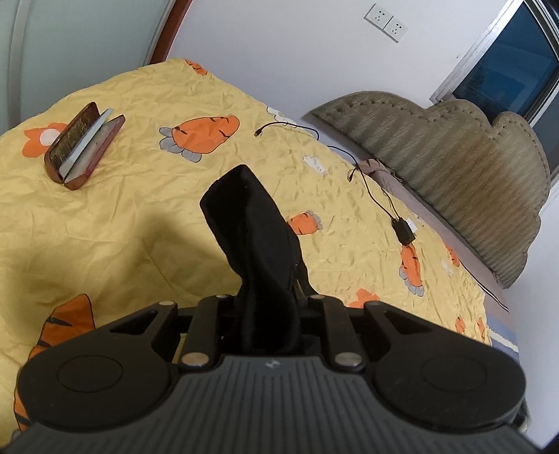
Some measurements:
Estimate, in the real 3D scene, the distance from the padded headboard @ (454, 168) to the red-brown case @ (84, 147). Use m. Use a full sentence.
The segment joining the padded headboard @ (454, 168) and the red-brown case @ (84, 147) has a length of 1.401 m.
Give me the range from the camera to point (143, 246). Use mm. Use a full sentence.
The range from the camera to point (143, 246) is 277 mm.
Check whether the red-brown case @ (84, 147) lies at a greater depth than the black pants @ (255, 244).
yes
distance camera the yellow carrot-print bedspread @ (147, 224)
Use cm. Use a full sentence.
The yellow carrot-print bedspread @ (147, 224) lies at roughly 29.6 cm from the camera.
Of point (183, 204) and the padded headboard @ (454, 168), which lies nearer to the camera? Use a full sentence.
Checking point (183, 204) against the padded headboard @ (454, 168), the one with less depth is point (183, 204).
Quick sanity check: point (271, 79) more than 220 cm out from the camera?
no
